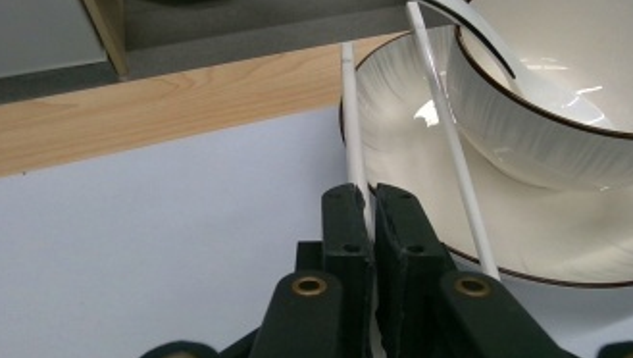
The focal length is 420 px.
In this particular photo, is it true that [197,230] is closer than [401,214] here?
No

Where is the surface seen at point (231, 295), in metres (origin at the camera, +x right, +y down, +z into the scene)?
(-0.037, 0.051, 0.180)

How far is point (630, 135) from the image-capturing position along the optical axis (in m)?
0.139

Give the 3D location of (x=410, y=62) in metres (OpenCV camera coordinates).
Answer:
(0.056, -0.068, 0.247)

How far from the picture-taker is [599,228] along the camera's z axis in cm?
18.9

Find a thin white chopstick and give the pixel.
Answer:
(354, 158)

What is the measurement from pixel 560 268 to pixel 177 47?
4.718 ft

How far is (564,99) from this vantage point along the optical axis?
0.209m

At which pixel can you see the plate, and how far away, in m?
(608, 245), 0.181 m

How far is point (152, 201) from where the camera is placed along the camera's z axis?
0.214 meters

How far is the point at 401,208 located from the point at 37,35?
136.8 centimetres

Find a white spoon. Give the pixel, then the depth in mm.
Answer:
(453, 14), 173 mm

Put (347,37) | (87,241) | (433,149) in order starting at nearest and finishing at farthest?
1. (87,241)
2. (433,149)
3. (347,37)

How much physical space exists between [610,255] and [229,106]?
9.28 inches

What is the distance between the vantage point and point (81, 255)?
19.4cm

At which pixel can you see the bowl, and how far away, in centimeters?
(589,89), 21.1 centimeters

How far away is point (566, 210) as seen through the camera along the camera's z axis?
7.75 inches

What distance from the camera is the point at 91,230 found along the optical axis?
0.667 feet

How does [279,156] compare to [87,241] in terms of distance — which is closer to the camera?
[87,241]

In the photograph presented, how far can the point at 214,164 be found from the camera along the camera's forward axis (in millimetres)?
229

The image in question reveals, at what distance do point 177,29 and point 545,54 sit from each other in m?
1.469
